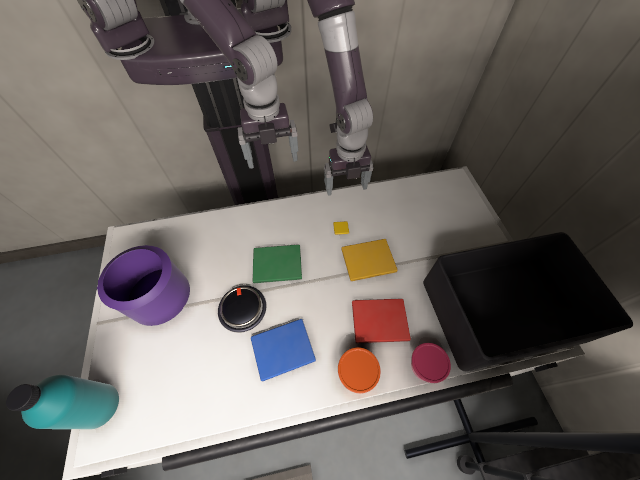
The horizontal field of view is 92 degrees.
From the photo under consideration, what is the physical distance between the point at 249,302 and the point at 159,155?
110.6 cm

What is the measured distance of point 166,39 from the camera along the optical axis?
854mm

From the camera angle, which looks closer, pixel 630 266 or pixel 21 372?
pixel 630 266

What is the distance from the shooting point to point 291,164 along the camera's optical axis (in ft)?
5.959

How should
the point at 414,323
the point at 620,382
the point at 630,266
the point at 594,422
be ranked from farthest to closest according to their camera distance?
the point at 594,422
the point at 620,382
the point at 630,266
the point at 414,323

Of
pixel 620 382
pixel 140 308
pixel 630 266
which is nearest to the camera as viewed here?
pixel 140 308

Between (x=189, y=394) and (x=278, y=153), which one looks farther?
(x=278, y=153)

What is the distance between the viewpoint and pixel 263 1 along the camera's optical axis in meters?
0.774

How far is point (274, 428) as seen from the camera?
760mm

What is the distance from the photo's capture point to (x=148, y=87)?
1290 millimetres

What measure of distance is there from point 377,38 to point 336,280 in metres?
1.062

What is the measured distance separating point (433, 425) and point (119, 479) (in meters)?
1.465

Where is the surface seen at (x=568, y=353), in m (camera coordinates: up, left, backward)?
(-0.308, -0.674, -0.842)

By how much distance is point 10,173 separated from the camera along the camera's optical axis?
58.65 inches

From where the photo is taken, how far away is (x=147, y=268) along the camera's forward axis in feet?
3.089

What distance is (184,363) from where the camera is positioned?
827 mm

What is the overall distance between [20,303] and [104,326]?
1.521 meters

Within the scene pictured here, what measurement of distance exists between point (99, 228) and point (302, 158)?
134.0 cm

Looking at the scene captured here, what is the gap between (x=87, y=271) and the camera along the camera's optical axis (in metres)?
1.953

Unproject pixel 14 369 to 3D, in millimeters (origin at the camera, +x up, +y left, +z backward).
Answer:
(-689, 1625, -1652)

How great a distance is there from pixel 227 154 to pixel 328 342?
0.976 m

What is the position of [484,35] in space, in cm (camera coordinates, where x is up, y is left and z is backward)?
(92.3, -74.3, -140.2)

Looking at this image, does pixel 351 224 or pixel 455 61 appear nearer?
pixel 351 224
